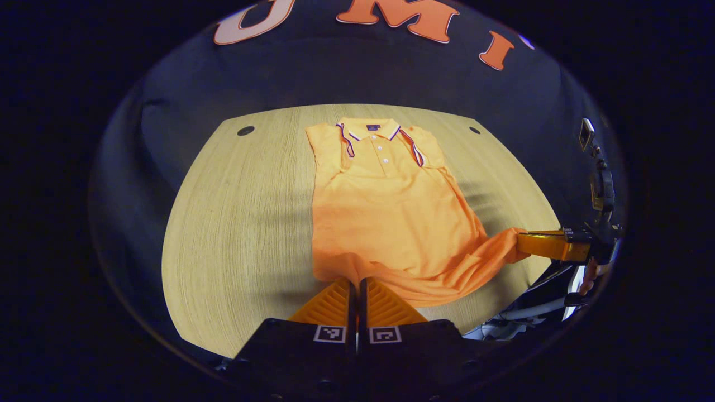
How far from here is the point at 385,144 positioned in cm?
38.6

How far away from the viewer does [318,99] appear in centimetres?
49.5

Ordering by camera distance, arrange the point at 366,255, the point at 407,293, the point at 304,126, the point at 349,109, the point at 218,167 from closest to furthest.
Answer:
1. the point at 407,293
2. the point at 366,255
3. the point at 218,167
4. the point at 304,126
5. the point at 349,109

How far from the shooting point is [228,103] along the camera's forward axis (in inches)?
15.14

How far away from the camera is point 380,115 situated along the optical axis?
504mm

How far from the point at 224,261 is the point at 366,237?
0.237 metres

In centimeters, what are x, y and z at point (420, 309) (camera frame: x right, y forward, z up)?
(8.8, 20.0, -16.6)

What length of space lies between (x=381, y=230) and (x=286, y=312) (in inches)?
7.79

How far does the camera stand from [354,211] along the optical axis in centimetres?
28.3

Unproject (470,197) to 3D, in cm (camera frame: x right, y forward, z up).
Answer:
(24.1, 33.1, 1.7)

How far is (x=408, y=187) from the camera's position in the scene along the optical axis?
1.047 ft

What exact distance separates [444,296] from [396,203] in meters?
0.186

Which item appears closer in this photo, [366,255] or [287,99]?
[366,255]

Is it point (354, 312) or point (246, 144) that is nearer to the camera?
point (354, 312)

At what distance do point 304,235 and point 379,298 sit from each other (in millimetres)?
179

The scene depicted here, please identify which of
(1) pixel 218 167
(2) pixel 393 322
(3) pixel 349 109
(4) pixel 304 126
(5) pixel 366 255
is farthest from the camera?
(3) pixel 349 109

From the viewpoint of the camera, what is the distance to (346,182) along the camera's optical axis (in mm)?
313

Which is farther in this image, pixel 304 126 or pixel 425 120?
pixel 425 120

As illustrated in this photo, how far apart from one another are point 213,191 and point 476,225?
0.526 meters

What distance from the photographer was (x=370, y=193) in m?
0.305

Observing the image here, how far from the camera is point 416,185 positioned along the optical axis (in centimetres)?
32.5

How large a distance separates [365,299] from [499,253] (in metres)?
0.217

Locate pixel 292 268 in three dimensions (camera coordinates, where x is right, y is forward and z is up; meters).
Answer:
(-0.093, 0.229, -0.103)
